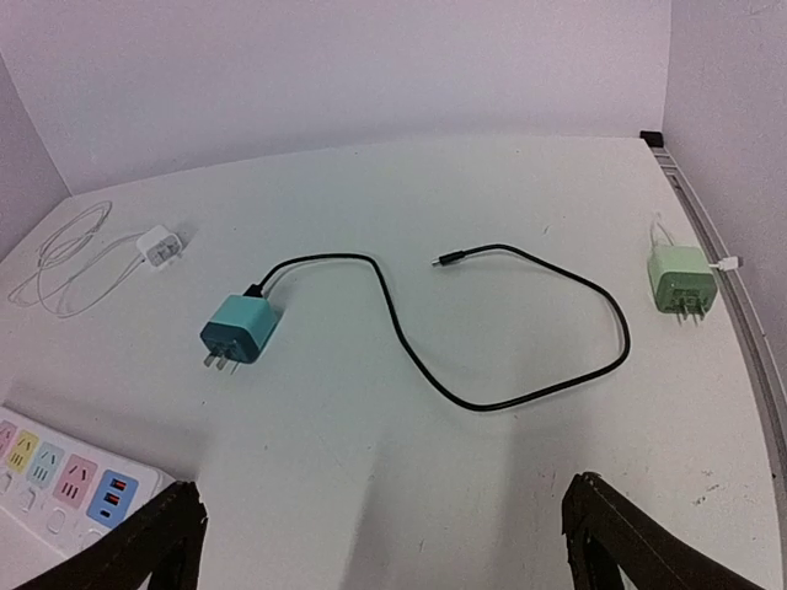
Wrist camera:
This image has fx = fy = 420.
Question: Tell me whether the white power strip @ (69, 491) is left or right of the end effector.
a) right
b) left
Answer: b)

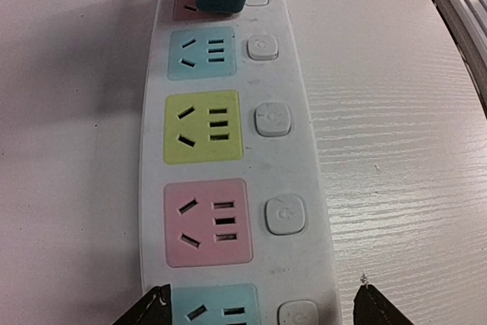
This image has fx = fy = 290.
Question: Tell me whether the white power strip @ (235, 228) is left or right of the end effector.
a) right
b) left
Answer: b)

